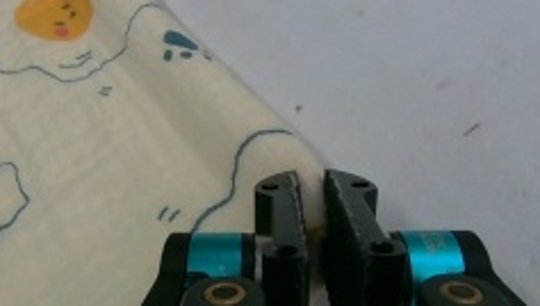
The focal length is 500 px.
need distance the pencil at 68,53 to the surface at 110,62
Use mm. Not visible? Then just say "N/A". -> N/A
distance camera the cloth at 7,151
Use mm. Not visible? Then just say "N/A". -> 157 millimetres
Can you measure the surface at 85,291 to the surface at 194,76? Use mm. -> 64 millimetres
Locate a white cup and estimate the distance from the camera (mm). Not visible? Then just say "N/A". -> N/A
